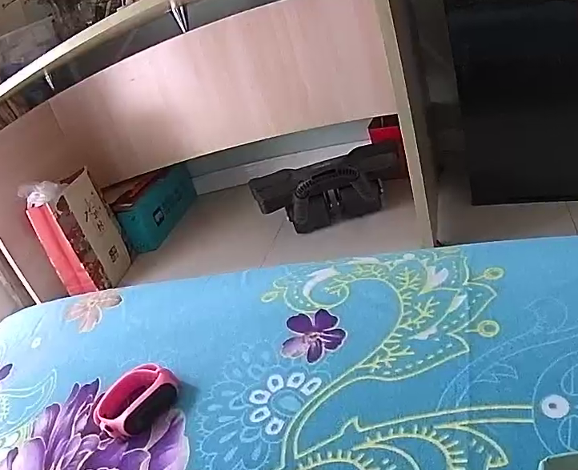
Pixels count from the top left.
Of pixel (314, 190) and pixel (312, 449), nearest the camera position is pixel (312, 449).
Pixel (419, 26) and pixel (314, 190) are 0.61 meters apart.
Between pixel (289, 161) and pixel (312, 449), the distance is 1.50 meters.
distance from pixel (244, 396) to pixel (51, 233) is roughly 1.26 meters
Weighing pixel (51, 233) against pixel (244, 396) for camera distance, the nearer is pixel (244, 396).
The scene depth at pixel (419, 26) is 1.29 meters.
